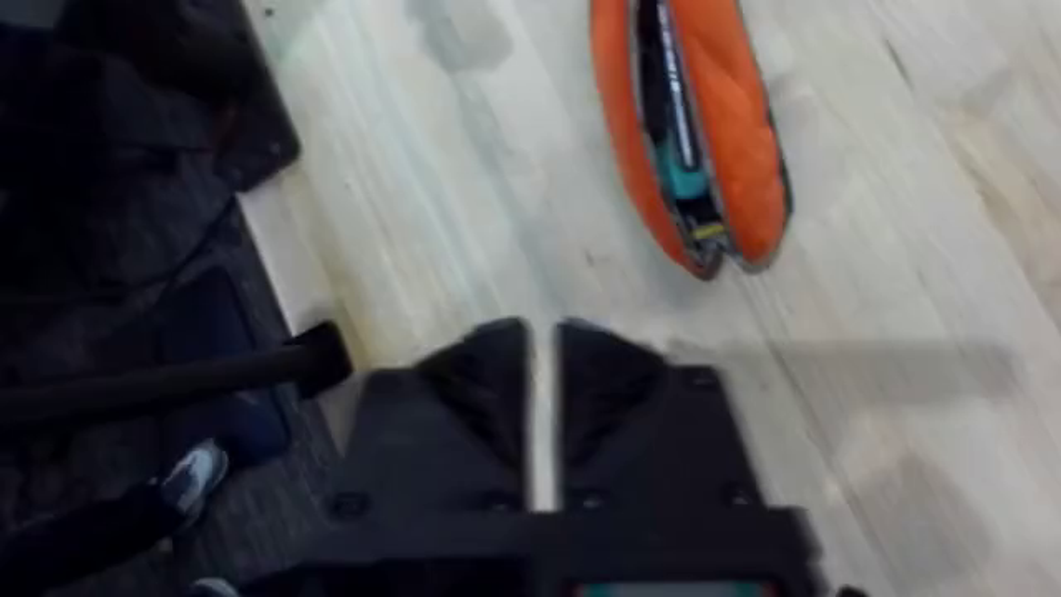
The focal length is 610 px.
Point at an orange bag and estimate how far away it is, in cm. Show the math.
Position in the image: (680, 82)
Opposite edges: (616, 149), (768, 109)
Apparent size = sqrt((768 - 616)**2 + (149 - 109)**2) = 157 px
Physical size ~ 8.0 cm
Distance from the camera = focal length * physical size / apparent size = 610 * 8.0 / 157 = 31.1 cm
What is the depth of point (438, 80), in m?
0.437
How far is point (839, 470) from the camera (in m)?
0.354
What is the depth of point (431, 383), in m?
0.148
